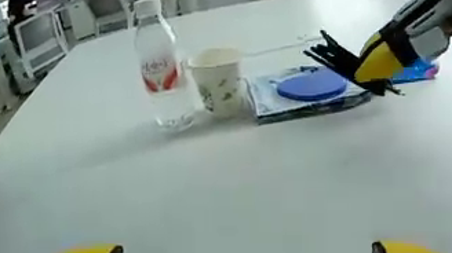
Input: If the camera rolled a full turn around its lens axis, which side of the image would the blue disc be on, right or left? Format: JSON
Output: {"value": "right"}
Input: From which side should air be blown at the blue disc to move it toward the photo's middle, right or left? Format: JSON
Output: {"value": "right"}
